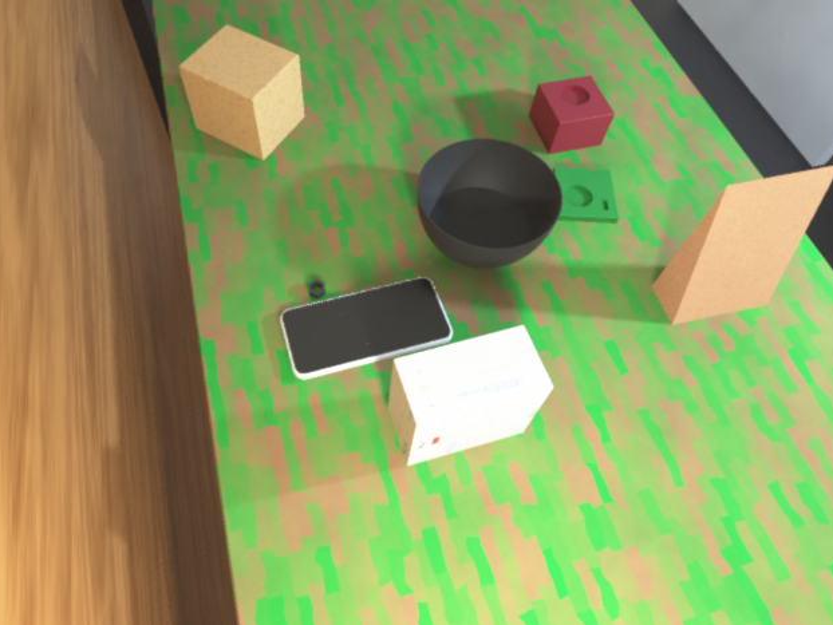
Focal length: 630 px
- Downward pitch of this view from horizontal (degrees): 59
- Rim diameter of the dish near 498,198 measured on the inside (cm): 13.6
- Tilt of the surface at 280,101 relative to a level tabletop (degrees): 90
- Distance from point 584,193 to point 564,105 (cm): 10.0
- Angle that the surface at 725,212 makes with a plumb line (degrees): 17
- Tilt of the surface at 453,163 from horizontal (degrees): 76
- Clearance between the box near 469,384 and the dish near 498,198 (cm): 10.0
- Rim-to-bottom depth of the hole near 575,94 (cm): 0.6
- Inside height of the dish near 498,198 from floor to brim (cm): 5.4
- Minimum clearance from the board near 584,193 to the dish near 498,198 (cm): 2.7
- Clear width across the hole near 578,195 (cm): 3.1
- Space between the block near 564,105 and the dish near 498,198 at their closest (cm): 7.1
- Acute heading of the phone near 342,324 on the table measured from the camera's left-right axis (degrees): 19
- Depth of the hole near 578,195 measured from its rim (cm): 0.5
